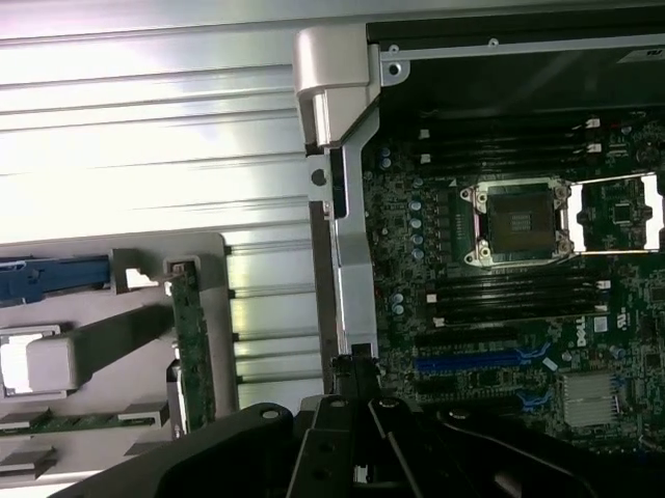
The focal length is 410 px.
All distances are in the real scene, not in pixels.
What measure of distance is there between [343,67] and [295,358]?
25.6 cm

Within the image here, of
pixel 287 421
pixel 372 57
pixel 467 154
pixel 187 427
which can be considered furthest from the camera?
pixel 467 154

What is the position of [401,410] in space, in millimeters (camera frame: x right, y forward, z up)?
(18, 107, -41)

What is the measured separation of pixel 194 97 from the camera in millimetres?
362

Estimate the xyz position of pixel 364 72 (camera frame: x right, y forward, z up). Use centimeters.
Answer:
(1.6, 20.0, 9.0)

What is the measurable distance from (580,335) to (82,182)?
1.528ft

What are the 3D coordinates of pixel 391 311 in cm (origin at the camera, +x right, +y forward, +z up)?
(5.2, 35.5, -5.0)

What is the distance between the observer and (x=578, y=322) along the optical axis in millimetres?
358

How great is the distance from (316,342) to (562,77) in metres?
0.278

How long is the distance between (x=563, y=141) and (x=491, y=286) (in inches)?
5.50

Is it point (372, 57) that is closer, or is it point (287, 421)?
point (287, 421)

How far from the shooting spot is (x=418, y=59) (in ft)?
0.666

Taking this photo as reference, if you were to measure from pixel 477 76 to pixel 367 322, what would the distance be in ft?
0.521

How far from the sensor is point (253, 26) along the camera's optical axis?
35.9 cm

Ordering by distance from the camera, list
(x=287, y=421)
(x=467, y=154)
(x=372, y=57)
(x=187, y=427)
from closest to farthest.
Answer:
1. (x=287, y=421)
2. (x=372, y=57)
3. (x=187, y=427)
4. (x=467, y=154)

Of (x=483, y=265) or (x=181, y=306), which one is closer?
(x=181, y=306)

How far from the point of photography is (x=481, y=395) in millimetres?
359

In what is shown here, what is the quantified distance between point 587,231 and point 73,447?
0.498 metres

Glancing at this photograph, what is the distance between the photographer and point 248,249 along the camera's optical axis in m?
0.368

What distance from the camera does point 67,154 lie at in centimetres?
36.5

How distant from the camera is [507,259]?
35.4cm

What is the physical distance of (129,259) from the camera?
13.73 inches

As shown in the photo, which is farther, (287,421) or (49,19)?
(49,19)
